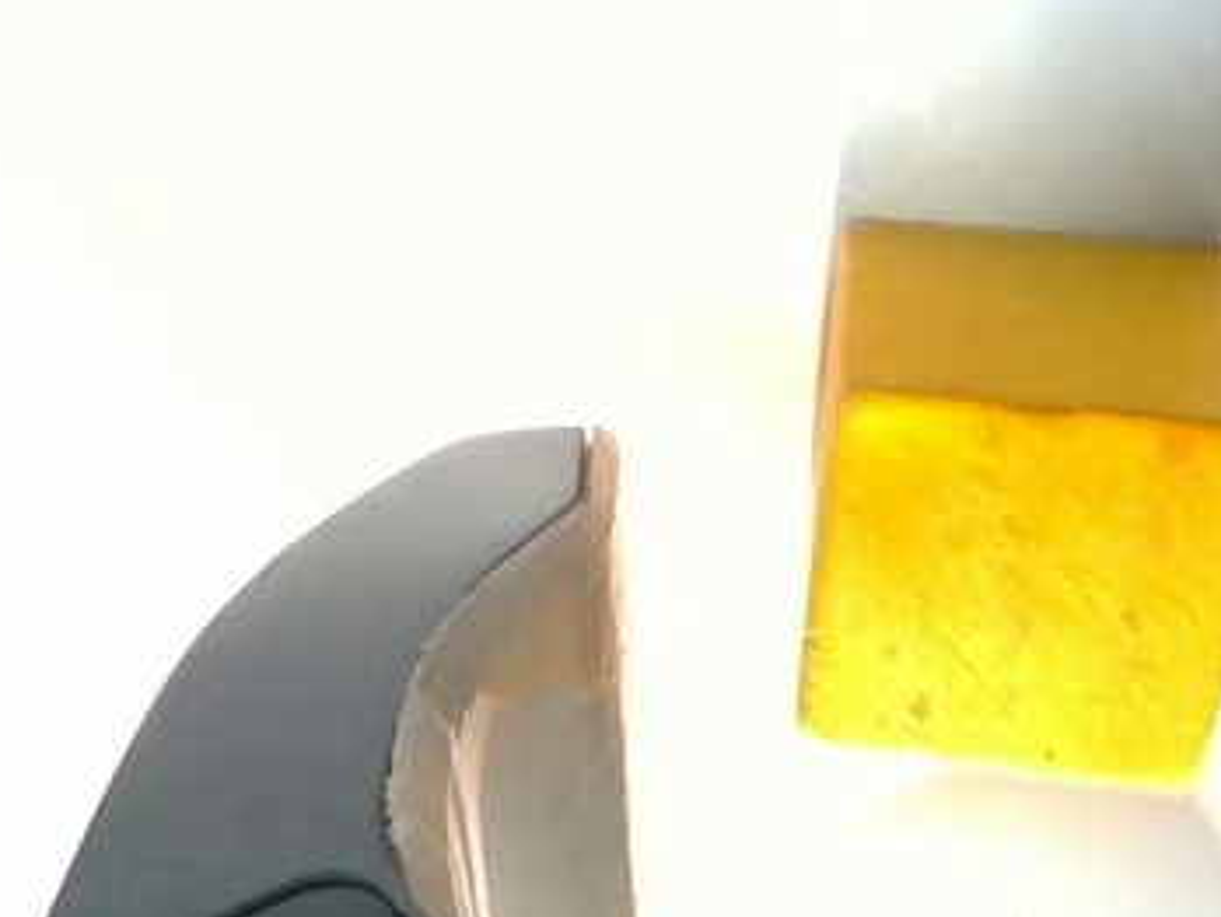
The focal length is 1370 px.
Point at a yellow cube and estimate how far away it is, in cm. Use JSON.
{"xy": [1061, 421], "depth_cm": 10.9}
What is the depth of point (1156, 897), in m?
0.192
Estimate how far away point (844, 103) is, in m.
0.137
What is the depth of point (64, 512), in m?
0.185
